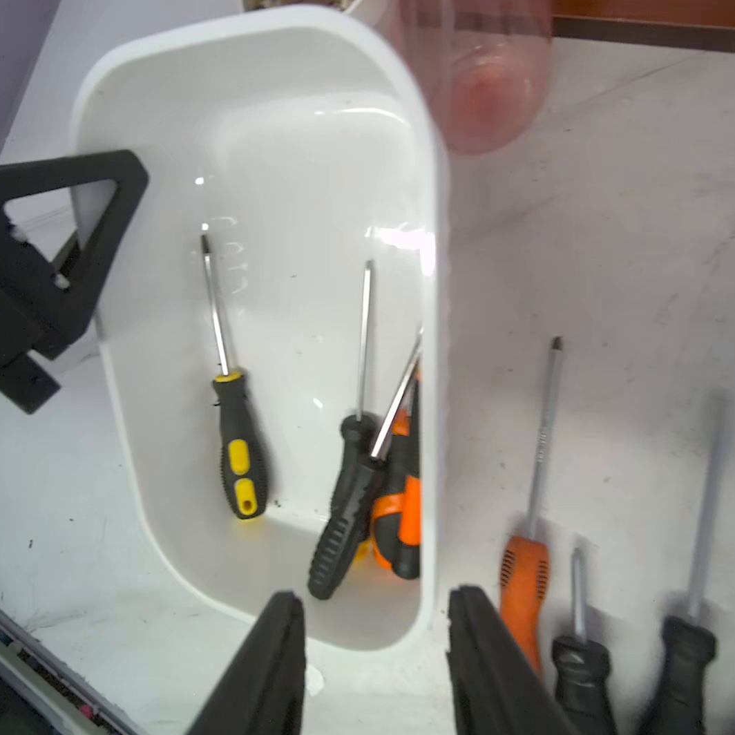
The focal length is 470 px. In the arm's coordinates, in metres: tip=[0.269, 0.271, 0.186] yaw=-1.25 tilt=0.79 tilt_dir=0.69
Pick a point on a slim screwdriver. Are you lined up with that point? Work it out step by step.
Slim screwdriver: pixel (673, 734)
Spot straight below the gripper: (485, 537)
Offset right in the image: about 0.074 m
Offset up in the image: about -0.068 m
Image right, in the arm's axes = (cos(yaw), sin(yaw)) = (cos(-1.25), sin(-1.25)) = (0.315, -0.949)
Image up, in the arm's axes = (-sin(yaw), cos(yaw)) = (0.949, 0.315)
Move = offset right * image right + offset up * image up = 0.074 * (0.315, -0.949) + (-0.068) * (0.949, 0.315) = (-0.041, -0.092) m
Goal = tip + move = (0.269, 0.271) + (-0.041, -0.092) = (0.228, 0.179) m
Distance to move = sqrt((-0.041)^2 + (-0.092)^2) = 0.101 m
Lined up (within 0.02 m)? 0.101 >= 0.02, so no
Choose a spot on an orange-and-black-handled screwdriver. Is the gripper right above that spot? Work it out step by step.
Orange-and-black-handled screwdriver: pixel (526, 564)
Spot straight below the gripper: (485, 537)
Offset right in the image: about 0.022 m
Offset up in the image: about -0.008 m
Image right, in the arm's axes = (cos(yaw), sin(yaw)) = (cos(-1.25), sin(-1.25)) = (0.315, -0.949)
Image up, in the arm's axes = (-sin(yaw), cos(yaw)) = (0.949, 0.315)
Move = offset right * image right + offset up * image up = 0.022 * (0.315, -0.949) + (-0.008) * (0.949, 0.315) = (-0.001, -0.023) m
Goal = tip + move = (0.269, 0.271) + (-0.001, -0.023) = (0.268, 0.248) m
Distance to move = sqrt((-0.001)^2 + (-0.023)^2) = 0.023 m
Lined up (within 0.02 m)? 0.023 >= 0.02, so no
